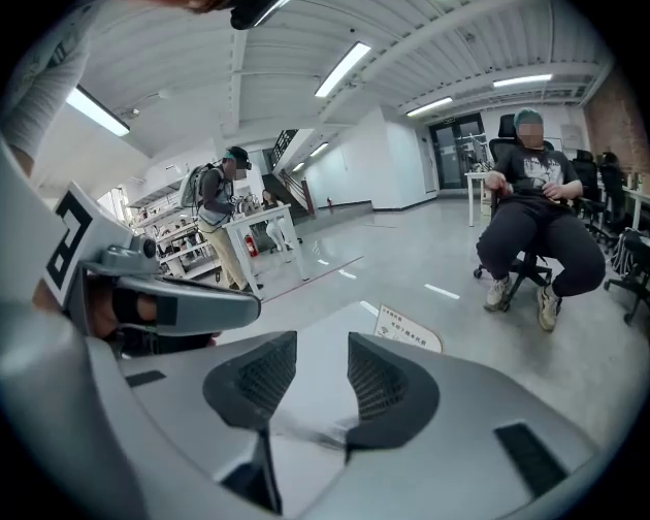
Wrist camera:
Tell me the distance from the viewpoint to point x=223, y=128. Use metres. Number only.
2.26
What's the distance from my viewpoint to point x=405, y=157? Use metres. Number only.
3.47
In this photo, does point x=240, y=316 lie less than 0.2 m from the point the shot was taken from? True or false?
True.
